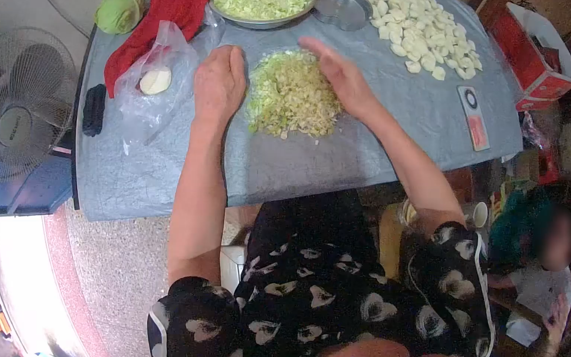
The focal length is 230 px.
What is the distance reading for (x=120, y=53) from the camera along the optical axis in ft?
0.98

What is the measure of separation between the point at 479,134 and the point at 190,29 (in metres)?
0.67

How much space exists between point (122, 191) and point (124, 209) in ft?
0.12

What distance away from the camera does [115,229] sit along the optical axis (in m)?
1.01

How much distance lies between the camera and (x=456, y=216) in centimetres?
30.3

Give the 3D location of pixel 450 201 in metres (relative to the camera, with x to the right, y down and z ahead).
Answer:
(0.274, 0.040, 0.305)

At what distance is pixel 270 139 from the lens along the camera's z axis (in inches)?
14.37

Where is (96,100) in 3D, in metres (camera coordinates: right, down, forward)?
(-0.384, -0.155, 0.326)

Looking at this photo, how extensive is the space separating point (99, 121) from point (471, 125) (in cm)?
80.7

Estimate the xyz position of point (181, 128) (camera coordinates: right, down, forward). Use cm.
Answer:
(-17.5, -8.3, 35.0)

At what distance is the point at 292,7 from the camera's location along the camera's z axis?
1.122 feet

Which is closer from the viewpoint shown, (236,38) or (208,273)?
(208,273)

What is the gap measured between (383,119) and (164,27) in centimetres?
33.9

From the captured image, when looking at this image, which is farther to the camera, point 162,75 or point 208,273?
point 162,75

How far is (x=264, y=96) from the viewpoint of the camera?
344 mm

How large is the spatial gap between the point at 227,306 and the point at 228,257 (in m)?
0.41

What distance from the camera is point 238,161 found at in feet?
1.18

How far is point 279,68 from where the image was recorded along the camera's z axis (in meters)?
0.34

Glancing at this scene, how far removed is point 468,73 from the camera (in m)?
0.40

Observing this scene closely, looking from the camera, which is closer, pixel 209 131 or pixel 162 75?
pixel 209 131

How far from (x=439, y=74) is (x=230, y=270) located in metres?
0.76
